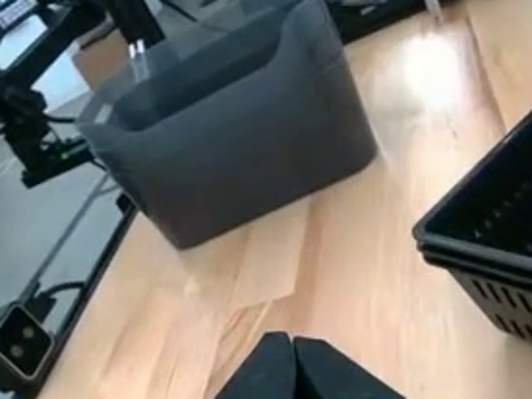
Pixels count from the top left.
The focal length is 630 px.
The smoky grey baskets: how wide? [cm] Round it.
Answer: 19
